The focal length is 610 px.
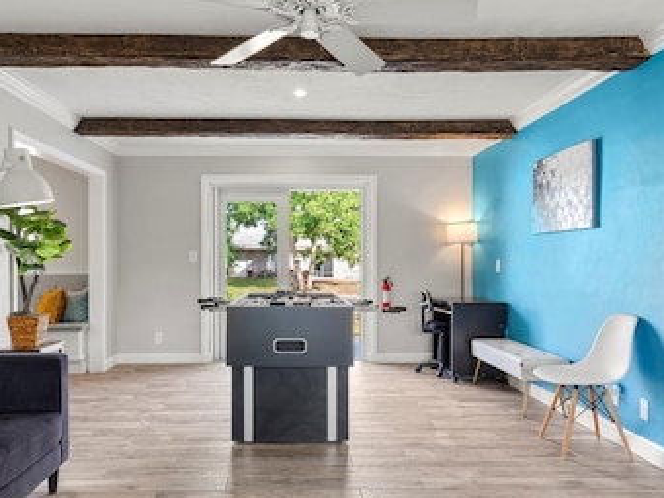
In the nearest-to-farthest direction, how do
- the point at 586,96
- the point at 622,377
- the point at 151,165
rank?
the point at 622,377, the point at 586,96, the point at 151,165

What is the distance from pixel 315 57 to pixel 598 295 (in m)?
2.49

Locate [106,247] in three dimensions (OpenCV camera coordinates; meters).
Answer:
(-2.39, -0.02, 6.33)

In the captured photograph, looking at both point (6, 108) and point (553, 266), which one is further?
point (553, 266)

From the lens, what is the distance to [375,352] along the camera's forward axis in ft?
22.8

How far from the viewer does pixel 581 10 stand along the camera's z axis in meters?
3.34

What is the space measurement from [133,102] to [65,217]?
2.62m

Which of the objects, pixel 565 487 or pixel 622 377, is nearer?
pixel 565 487

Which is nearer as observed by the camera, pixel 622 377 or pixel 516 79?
pixel 622 377

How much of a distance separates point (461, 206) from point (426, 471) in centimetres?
421

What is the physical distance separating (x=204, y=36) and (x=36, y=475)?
249cm

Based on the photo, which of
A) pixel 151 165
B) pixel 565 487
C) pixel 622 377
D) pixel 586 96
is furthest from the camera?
pixel 151 165

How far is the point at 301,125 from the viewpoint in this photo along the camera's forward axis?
5707 mm

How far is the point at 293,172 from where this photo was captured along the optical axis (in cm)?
687

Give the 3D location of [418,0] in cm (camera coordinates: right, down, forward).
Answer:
(33, -96, 245)

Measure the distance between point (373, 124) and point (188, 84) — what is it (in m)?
1.95

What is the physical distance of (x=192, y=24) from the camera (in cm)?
338

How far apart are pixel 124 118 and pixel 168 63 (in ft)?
7.22

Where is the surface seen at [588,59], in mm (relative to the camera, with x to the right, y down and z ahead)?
(1490, -1105, 3745)

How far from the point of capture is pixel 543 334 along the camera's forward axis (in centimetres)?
520

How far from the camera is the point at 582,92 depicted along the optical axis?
4576 millimetres

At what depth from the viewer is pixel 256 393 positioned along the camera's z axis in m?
3.85

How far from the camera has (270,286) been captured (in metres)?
7.09
